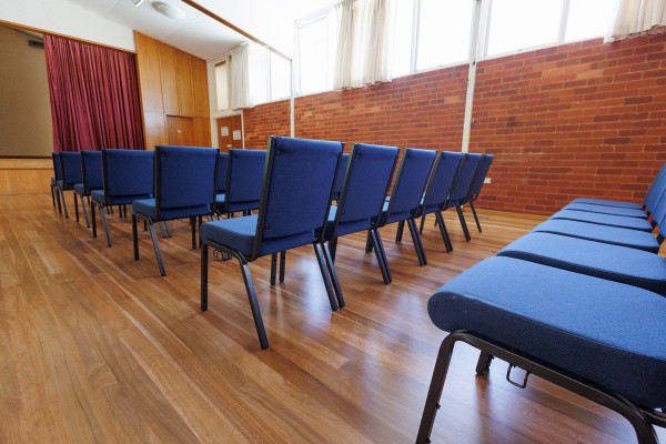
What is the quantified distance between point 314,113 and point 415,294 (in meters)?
5.10

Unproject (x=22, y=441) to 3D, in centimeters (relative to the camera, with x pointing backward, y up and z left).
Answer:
(-76, -57, 80)

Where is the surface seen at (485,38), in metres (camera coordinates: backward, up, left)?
(-3.84, 2.40, -1.99)

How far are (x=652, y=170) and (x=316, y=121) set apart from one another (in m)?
4.88

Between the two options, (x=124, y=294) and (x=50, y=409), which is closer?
(x=50, y=409)

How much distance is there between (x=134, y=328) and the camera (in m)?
1.28

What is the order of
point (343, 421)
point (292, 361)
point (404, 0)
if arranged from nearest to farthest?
point (343, 421)
point (292, 361)
point (404, 0)

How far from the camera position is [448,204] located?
2520mm

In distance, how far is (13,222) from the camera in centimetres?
335

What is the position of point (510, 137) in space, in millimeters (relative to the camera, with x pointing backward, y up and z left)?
(-3770, 1089, -2271)

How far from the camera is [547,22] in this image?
11.3 feet

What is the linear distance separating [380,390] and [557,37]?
4.38m

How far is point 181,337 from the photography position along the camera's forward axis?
121cm

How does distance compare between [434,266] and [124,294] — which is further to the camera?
[434,266]

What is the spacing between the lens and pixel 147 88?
7.43 meters

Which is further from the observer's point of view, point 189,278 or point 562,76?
point 562,76

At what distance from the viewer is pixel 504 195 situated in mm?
3891

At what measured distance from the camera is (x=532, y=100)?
3588mm

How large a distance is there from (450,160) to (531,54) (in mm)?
2622

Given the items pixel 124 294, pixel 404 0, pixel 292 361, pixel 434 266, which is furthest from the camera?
pixel 404 0

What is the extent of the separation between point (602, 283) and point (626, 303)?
0.37 feet

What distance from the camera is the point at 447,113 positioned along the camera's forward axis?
4.23 m

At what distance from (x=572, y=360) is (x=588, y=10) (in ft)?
14.5
